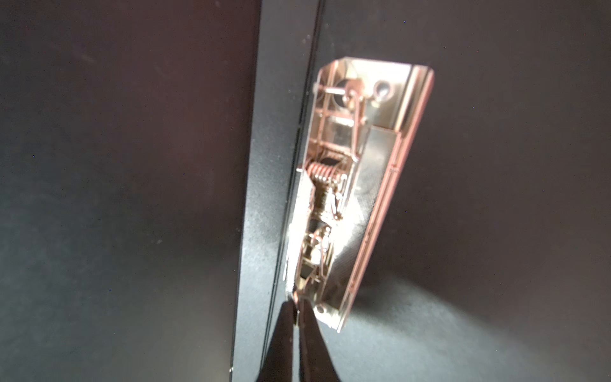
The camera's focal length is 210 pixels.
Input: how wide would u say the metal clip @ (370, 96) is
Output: 3.4 cm
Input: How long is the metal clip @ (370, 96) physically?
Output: 9.0 cm
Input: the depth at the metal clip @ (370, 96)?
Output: 6.4 cm
